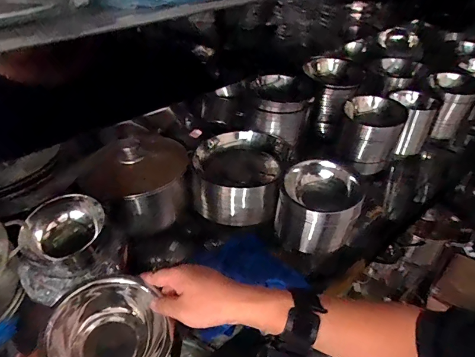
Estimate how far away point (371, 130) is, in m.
0.692
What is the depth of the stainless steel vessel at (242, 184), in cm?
70.0
